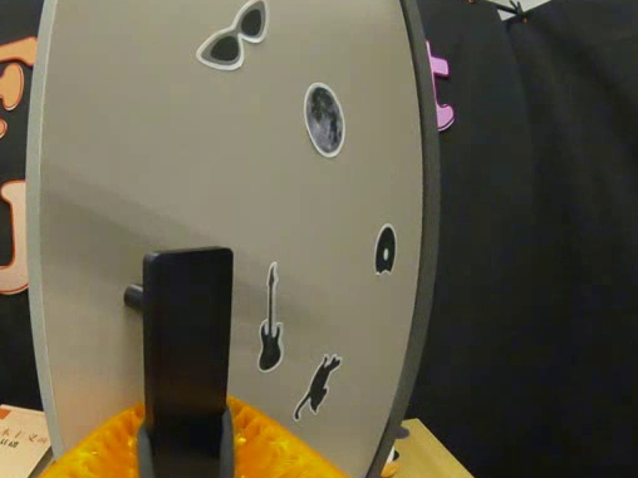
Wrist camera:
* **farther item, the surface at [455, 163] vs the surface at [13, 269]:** The surface at [455, 163].
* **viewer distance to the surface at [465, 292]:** 105 cm.
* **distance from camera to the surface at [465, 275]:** 105 cm.
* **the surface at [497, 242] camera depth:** 105 cm.
